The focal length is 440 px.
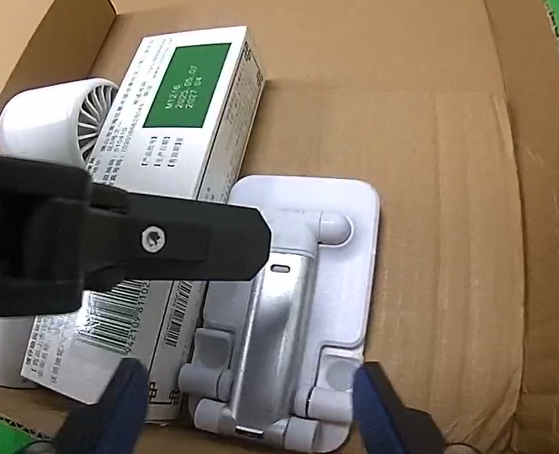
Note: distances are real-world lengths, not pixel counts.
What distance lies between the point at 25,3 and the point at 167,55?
0.13 metres

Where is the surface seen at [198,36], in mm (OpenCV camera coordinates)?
(-38, -92, 195)

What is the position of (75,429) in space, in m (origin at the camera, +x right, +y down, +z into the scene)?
(-0.042, 0.042, 0.076)

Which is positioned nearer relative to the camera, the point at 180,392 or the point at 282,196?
the point at 180,392

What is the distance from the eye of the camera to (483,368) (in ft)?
0.48

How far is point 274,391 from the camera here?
0.14 meters

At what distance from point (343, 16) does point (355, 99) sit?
66 millimetres

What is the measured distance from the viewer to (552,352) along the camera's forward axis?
0.394 feet

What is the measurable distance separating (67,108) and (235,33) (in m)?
0.08

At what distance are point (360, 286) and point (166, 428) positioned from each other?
0.09 metres

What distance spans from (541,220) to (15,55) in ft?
0.88

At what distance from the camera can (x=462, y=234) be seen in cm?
16.8

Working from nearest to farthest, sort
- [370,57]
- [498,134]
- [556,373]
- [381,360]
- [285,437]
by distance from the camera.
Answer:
[556,373] < [285,437] < [381,360] < [498,134] < [370,57]

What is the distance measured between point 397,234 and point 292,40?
0.426ft

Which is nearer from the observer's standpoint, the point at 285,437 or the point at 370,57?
the point at 285,437

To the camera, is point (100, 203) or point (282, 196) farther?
point (282, 196)

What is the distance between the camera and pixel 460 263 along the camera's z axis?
0.17m

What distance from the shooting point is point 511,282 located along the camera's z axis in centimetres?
15.6

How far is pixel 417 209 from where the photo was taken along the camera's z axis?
0.581 feet

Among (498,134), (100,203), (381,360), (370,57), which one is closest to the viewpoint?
(100,203)

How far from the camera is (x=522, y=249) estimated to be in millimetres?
160

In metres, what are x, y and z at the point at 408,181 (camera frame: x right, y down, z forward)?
(0.056, -0.020, 0.183)

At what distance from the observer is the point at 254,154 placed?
205 millimetres
